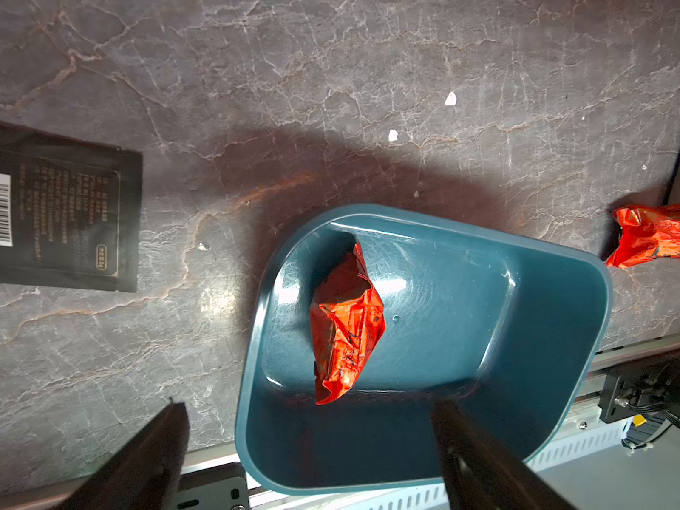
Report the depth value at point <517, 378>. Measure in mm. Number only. 265
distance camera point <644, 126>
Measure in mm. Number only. 277
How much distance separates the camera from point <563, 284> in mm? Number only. 236
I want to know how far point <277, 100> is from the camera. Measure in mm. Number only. 168
